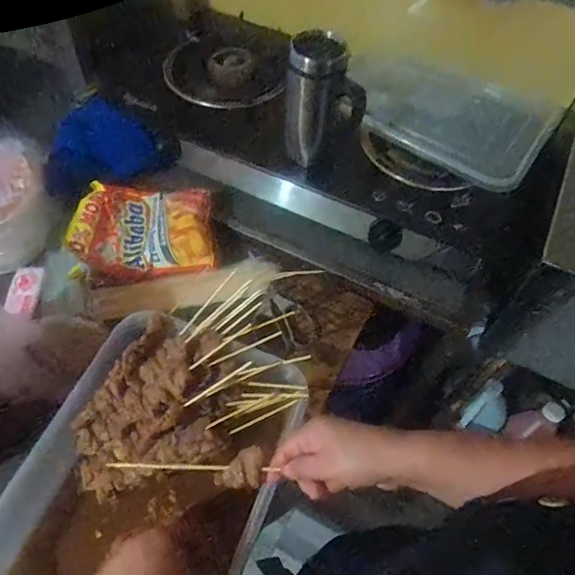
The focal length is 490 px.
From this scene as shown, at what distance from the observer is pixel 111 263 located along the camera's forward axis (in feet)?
2.42

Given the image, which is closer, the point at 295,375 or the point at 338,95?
the point at 295,375

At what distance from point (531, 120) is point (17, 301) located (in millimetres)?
833

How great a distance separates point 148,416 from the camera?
0.55 meters

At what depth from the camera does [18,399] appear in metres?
0.61

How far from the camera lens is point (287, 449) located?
45.6 cm

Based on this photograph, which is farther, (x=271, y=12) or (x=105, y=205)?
(x=271, y=12)

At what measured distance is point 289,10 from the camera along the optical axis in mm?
1097

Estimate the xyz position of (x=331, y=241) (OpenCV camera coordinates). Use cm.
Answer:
(7.3, -7.7, 80.9)

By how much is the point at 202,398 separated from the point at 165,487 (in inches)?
4.37

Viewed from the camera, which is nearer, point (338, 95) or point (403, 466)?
point (403, 466)

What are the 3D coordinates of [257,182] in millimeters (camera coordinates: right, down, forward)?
(-51, -181, 834)

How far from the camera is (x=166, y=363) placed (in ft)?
1.86

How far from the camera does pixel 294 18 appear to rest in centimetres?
110.2

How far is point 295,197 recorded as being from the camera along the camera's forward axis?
0.81 metres

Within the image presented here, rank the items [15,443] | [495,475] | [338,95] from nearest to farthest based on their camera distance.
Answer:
[495,475]
[15,443]
[338,95]

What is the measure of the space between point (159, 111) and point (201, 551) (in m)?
0.72

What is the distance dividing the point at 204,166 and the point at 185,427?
0.49 meters

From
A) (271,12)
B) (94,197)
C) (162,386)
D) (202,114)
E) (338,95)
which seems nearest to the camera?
(162,386)

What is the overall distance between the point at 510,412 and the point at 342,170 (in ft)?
2.38

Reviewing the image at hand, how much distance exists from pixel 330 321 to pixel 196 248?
0.23m

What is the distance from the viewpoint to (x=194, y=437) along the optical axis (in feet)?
1.82

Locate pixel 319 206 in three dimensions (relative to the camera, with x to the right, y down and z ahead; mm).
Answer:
(52, -133, 799)
